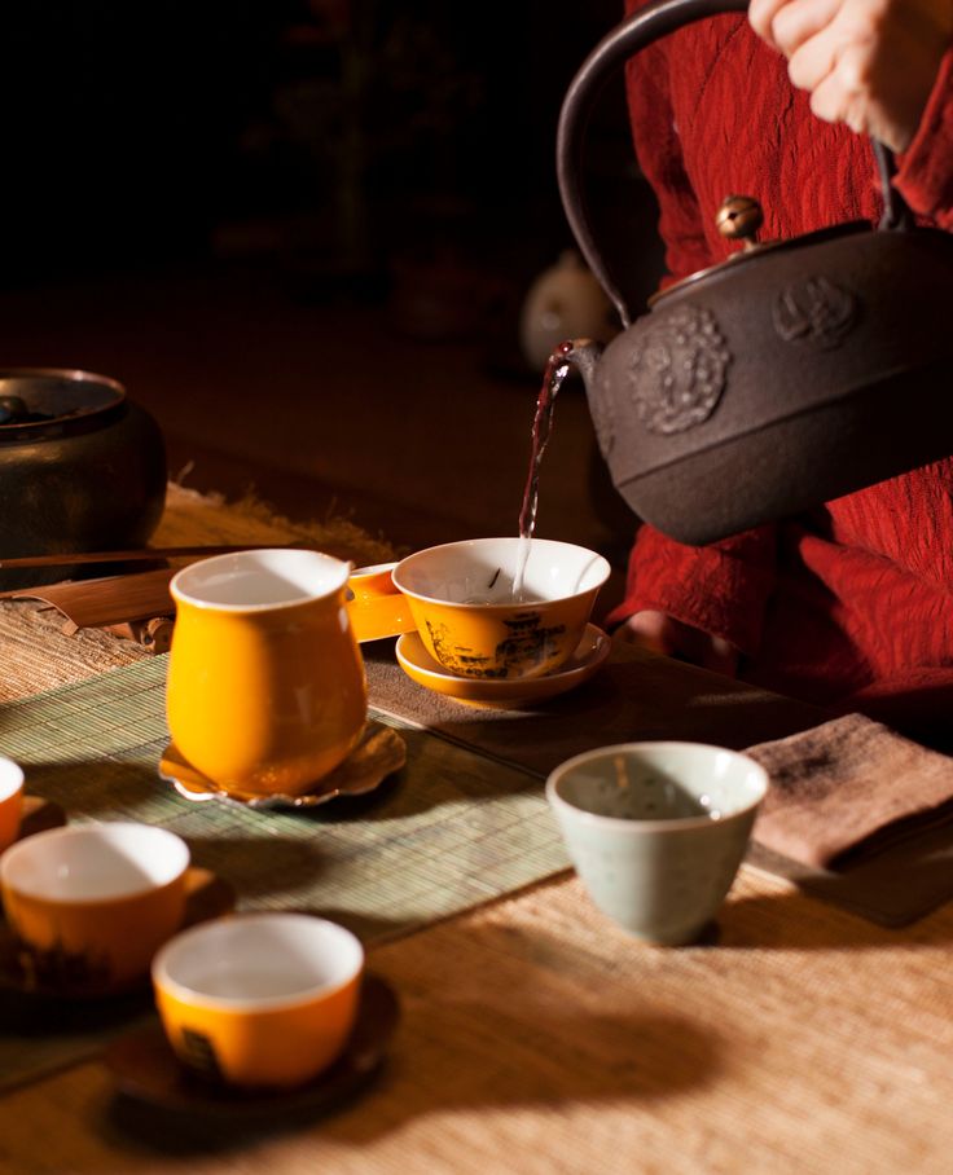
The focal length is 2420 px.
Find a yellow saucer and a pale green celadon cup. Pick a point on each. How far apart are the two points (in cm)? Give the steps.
Yellow saucer: pixel (333, 784), depth ≈ 97.7 cm
Pale green celadon cup: pixel (658, 830), depth ≈ 83.1 cm
Offset in the image plane ≈ 12.0 cm
Depth offset = 97.7 - 83.1 = 14.6 cm
Straight-line distance = √(offset in the image plane² + depth offset²) = √(12.0² + 14.6²) = 18.9 cm
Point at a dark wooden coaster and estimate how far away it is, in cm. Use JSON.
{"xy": [205, 1099], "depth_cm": 76.7}
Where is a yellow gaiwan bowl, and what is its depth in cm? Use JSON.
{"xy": [501, 603], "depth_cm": 108.2}
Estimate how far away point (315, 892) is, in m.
0.902
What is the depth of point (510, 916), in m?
0.886
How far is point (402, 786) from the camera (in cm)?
98.8
